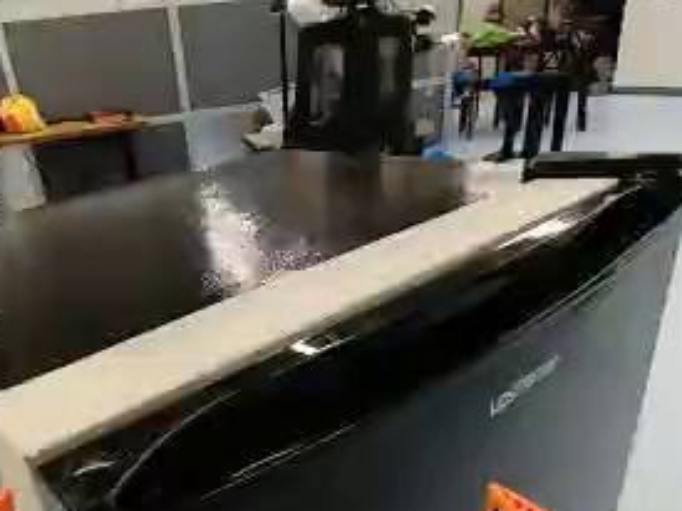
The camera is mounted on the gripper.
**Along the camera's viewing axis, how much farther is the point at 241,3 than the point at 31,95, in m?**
Approximately 0.54 metres.

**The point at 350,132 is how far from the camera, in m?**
Approximately 2.06 metres.

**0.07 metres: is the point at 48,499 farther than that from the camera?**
Yes.

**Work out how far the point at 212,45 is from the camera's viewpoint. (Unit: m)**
Approximately 3.30 metres.

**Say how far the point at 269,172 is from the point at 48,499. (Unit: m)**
Approximately 0.44 metres.

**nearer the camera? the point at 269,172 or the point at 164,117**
The point at 269,172.

